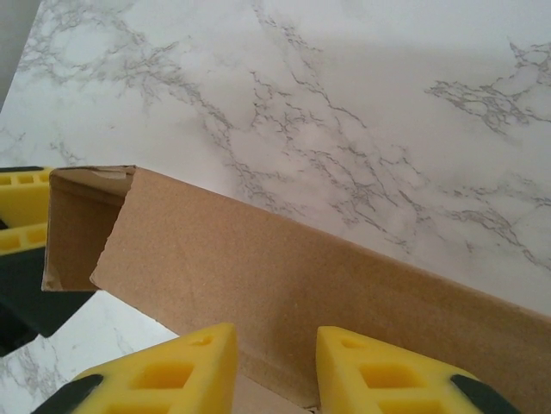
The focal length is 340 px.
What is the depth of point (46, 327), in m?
0.170
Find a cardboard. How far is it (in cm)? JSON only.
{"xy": [195, 258], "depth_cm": 11.2}
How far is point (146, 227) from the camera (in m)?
0.122
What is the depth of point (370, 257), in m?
0.094
